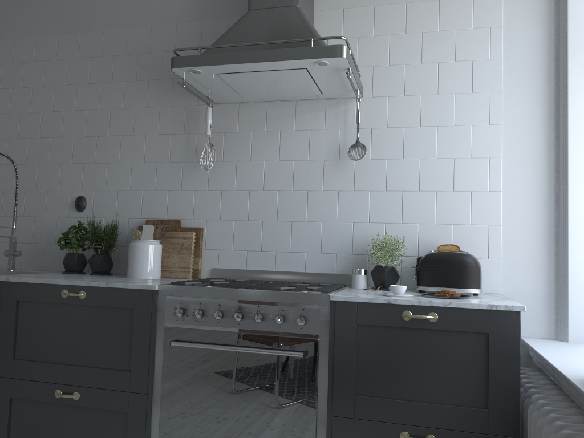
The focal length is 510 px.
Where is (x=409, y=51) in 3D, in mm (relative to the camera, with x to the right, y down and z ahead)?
(616, -876, 2647)

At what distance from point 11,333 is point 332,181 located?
1755 mm

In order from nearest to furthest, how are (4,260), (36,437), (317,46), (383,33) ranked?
1. (317,46)
2. (36,437)
3. (383,33)
4. (4,260)

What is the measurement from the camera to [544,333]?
239cm

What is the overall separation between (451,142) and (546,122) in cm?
44

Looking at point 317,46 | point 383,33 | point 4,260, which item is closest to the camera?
point 317,46

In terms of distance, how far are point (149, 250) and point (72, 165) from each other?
2.95 ft

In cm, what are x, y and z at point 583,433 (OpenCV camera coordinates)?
(82, 60, 141)

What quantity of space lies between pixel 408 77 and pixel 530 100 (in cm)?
60

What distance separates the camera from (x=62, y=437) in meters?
2.32

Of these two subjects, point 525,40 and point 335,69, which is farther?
point 525,40

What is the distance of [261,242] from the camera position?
278 cm

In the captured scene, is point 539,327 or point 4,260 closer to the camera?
point 539,327

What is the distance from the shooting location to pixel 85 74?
10.3 ft

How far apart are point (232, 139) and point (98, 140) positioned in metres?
0.88

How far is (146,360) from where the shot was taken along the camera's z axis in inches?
87.7

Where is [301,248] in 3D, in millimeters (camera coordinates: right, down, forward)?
(51, 158, 2720)

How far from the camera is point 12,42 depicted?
3315 millimetres

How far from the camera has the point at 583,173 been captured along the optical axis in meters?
2.32

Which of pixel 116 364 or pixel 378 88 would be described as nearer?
pixel 116 364

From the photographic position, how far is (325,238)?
2689 mm

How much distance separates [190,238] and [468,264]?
146cm

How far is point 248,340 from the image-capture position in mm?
2120
